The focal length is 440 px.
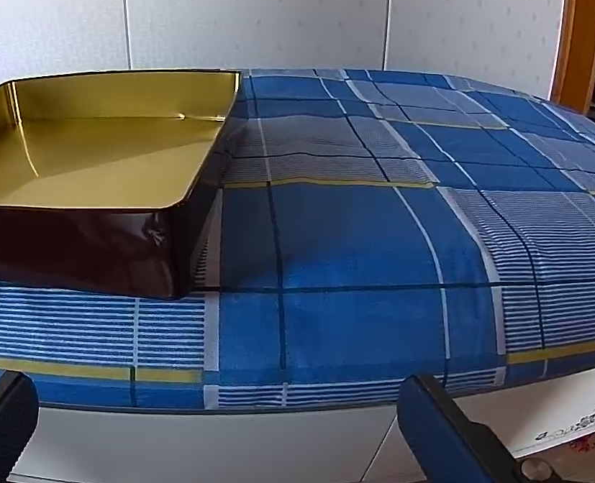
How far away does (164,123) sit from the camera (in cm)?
41.3

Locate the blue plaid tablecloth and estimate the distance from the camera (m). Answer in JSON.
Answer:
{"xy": [406, 246], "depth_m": 0.267}

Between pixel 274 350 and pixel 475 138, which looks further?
pixel 475 138

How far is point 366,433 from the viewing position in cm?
35.8

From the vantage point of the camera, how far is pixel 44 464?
0.35 meters

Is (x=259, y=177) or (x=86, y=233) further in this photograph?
(x=259, y=177)

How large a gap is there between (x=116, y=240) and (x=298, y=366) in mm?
110

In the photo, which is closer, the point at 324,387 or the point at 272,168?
the point at 324,387

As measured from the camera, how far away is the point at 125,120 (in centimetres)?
42.0

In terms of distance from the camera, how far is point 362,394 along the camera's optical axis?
0.23 m

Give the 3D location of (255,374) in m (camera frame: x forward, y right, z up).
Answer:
(0.216, -0.020, -0.068)

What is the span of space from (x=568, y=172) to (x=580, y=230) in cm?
12.2

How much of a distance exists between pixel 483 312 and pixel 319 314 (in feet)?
0.33

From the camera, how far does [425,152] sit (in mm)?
390

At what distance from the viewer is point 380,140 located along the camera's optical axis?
0.40 metres

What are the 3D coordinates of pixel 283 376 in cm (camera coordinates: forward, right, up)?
(21.8, -0.6, -6.9)

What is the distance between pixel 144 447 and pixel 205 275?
19.9cm

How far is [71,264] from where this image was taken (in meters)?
0.20
